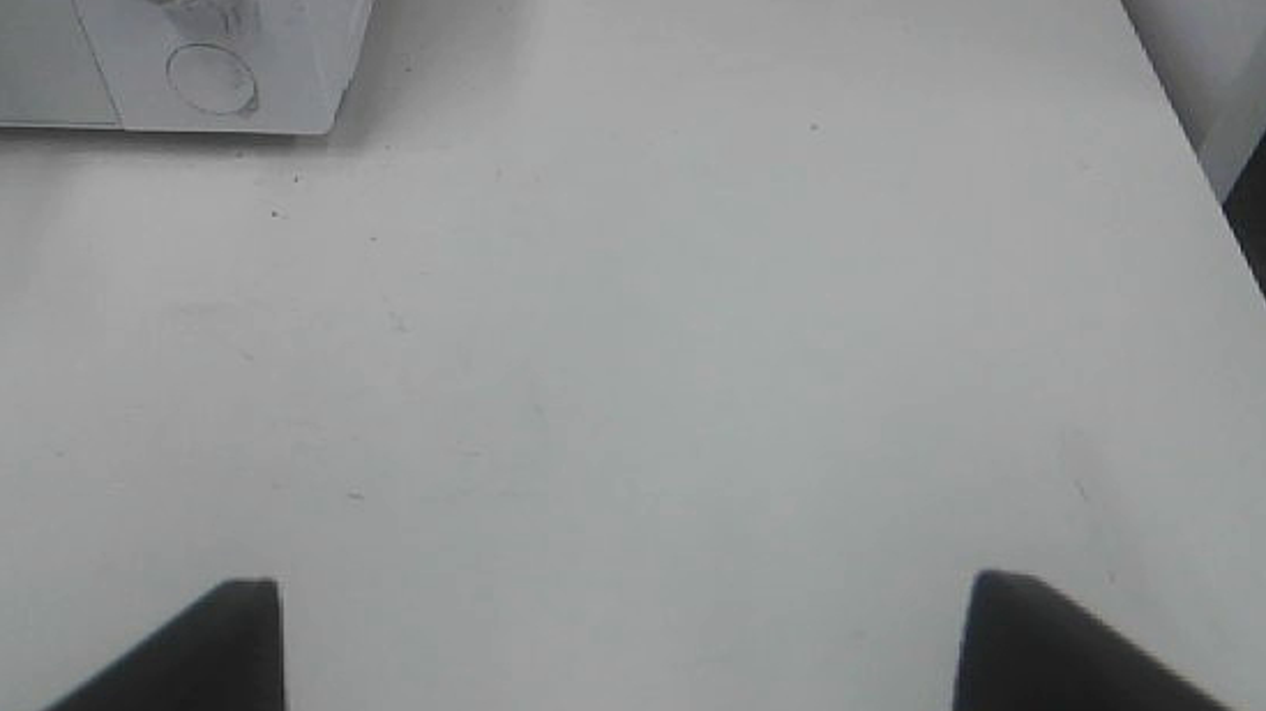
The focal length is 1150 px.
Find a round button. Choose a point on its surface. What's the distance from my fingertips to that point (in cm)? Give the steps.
Where the fingertips would meet: pixel (623, 657), depth ≈ 12.0 cm
Round button: pixel (211, 79), depth ≈ 49.2 cm
Forward = object depth - fingertip depth = 49.2 - 12.0 = 37.2 cm
Right of the fingertips ≈ -17.5 cm
Down from the fingertips ≈ -15.0 cm
Distance = √(forward² + right² + down²) = √(37.2² + (-17.5)² + (-15.0)²) = 43.8 cm
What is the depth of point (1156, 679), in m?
0.095
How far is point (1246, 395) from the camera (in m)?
0.447
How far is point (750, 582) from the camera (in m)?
0.388
